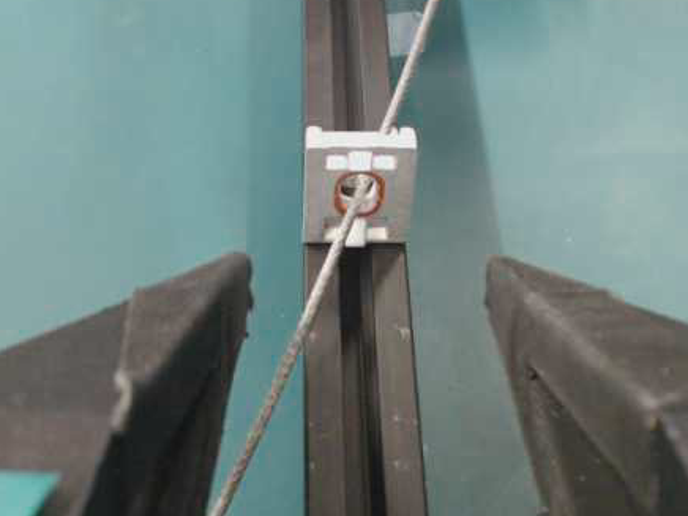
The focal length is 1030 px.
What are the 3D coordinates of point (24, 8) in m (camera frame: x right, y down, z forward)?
(-0.089, -0.070, 0.286)

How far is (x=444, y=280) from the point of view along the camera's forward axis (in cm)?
23.5

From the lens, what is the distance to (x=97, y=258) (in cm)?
23.5

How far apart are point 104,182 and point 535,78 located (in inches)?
4.64

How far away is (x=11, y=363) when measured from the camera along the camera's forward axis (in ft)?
0.29

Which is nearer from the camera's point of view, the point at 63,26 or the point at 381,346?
the point at 381,346

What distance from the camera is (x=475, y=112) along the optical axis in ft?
0.88

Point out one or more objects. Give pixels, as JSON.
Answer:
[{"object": "wire", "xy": [300, 340]}]

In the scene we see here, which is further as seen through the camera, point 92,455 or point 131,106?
point 131,106

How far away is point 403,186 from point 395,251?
0.056 ft

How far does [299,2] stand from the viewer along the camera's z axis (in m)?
0.29

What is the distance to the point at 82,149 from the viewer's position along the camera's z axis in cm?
25.5

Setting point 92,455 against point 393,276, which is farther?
point 393,276

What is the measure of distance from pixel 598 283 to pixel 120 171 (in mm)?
117

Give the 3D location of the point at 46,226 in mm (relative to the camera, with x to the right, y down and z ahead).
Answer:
(-70, -7, 240)

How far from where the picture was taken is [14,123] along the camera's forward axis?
0.850 ft

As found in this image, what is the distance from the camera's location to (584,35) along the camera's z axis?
0.950 ft

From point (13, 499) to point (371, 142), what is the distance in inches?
4.44
